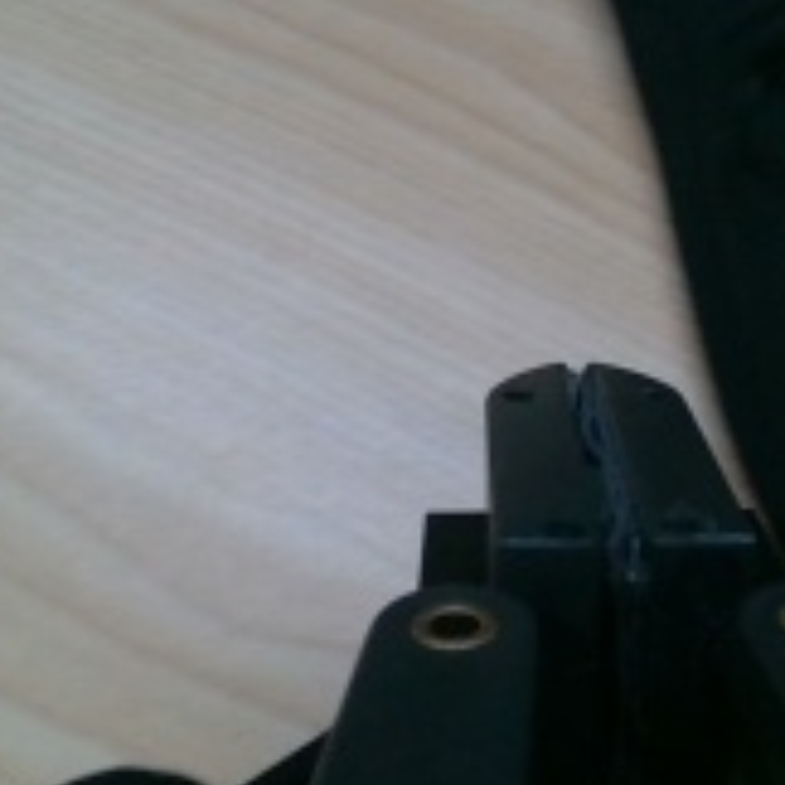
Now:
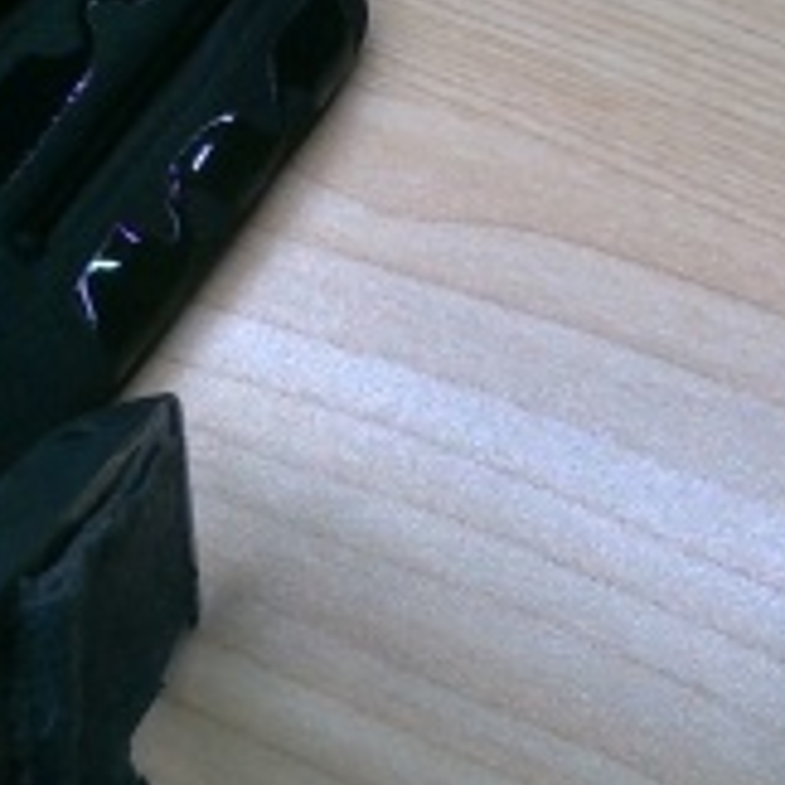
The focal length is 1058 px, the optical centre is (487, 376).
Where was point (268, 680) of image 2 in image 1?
out of view
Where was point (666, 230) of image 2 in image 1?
hidden
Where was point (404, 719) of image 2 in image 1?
out of view
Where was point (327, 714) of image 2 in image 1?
out of view
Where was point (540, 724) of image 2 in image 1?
out of view
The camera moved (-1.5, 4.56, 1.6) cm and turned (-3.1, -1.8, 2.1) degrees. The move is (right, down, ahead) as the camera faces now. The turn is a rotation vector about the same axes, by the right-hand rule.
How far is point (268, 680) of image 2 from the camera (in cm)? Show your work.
In image 1: out of view, so can't triangulate
Depth ≈ 10.0 cm
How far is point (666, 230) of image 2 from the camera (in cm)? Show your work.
In image 1: hidden, so can't triangulate
Depth ≈ 12.6 cm
